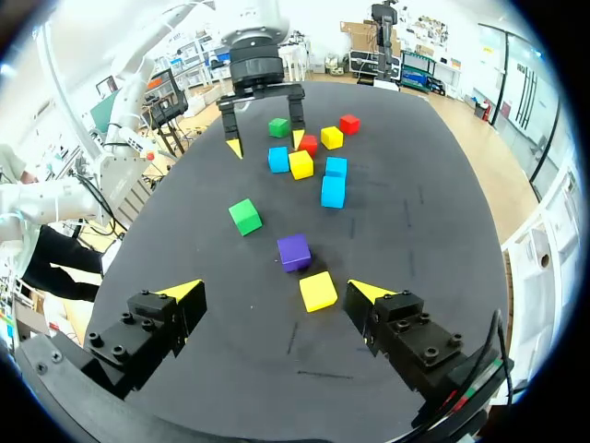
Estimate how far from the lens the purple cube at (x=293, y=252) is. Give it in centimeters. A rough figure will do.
20
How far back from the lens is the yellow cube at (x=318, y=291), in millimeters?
171
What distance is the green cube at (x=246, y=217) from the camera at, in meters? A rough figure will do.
0.23
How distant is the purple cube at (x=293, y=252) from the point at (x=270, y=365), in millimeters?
126
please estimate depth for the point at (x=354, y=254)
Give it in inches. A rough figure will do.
9
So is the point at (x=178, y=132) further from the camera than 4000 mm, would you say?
No.
